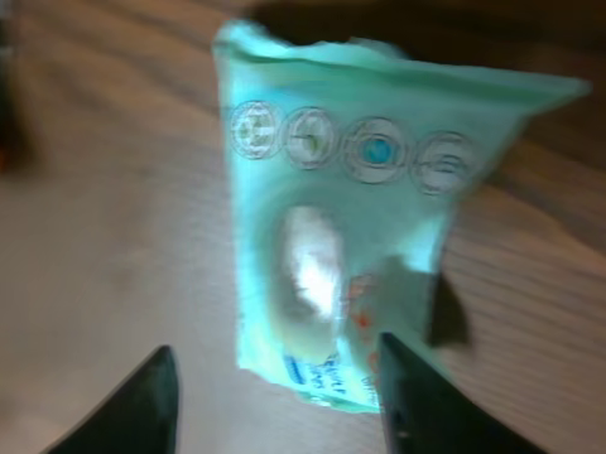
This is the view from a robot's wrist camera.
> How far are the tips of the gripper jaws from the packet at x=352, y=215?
4.3 cm
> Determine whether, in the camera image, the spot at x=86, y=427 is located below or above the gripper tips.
below
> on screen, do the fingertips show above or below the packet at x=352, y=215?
below
